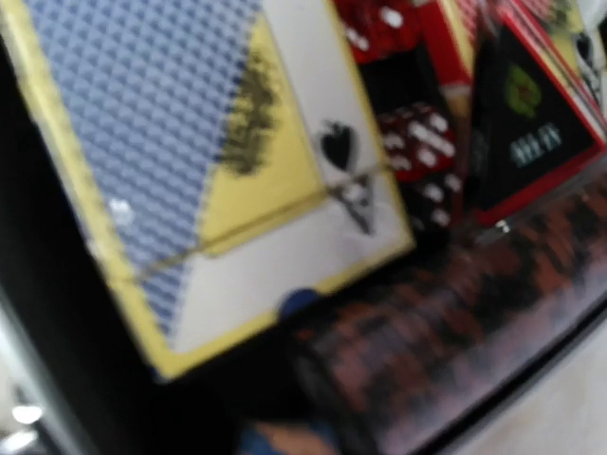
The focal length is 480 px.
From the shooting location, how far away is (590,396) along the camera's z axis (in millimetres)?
196

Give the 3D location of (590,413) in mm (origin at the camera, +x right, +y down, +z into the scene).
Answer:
(137, 87, 198)

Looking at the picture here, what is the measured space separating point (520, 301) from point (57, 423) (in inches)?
3.99

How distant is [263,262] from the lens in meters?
0.100

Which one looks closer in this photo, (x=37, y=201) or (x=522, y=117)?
(x=37, y=201)

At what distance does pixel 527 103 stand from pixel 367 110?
4.8 cm

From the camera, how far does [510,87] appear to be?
118mm

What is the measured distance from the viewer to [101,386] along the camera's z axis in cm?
8.4

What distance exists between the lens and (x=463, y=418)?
4.77 inches

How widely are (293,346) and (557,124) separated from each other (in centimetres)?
9.4

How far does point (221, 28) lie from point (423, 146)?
6.0cm

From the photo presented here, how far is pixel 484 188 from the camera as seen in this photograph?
4.63 inches

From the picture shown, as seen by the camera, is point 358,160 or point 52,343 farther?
point 358,160

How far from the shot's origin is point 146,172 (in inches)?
3.52

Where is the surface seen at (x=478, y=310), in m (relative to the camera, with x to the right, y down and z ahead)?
(0.040, 0.019, 0.104)

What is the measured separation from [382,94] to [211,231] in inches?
2.29

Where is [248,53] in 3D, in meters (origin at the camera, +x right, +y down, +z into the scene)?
(-0.010, -0.036, 0.095)

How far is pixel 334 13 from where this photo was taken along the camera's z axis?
101 millimetres

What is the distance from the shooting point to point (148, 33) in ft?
0.283

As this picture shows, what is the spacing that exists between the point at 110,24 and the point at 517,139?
0.100m

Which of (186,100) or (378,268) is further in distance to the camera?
(378,268)
